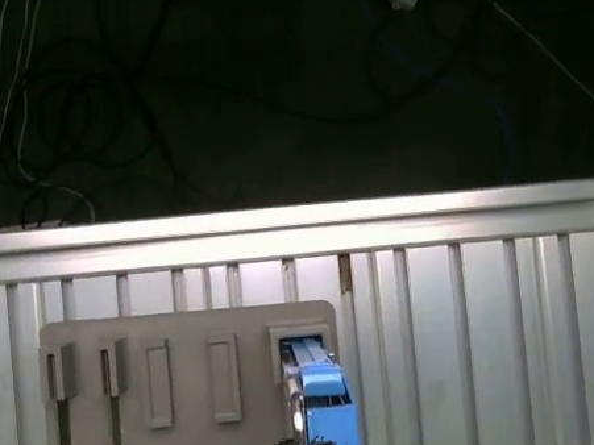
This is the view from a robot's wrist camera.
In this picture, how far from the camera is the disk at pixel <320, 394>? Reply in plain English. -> Roughly 20.7 cm.
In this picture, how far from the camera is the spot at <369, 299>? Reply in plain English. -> Roughly 37.3 cm.
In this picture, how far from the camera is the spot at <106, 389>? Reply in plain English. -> Roughly 32.7 cm.
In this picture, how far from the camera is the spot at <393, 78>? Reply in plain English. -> Roughly 125.6 cm.
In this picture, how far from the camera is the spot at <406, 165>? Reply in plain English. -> Roughly 124.4 cm.
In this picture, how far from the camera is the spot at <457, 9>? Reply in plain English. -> Roughly 127.9 cm.
